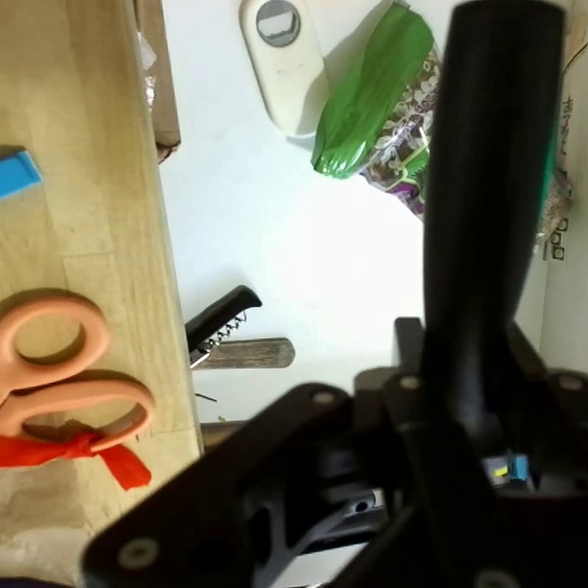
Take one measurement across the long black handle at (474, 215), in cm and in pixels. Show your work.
Real size ≈ 2.5 cm
Endpoints: (427, 210), (536, 222)
Size in the image = √((536 - 427)² + (222 - 210)²) = 110 px
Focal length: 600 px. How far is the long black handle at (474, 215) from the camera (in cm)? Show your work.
Distance = focal length · real size / size in the image = 600 · 2.5 / 110 = 13.6 cm
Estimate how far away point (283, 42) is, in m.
0.426
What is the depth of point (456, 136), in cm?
13.2
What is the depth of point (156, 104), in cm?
41.2
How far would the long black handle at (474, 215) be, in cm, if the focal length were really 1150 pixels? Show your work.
Distance = focal length · real size / size in the image = 1150 · 2.5 / 110 = 26.1 cm
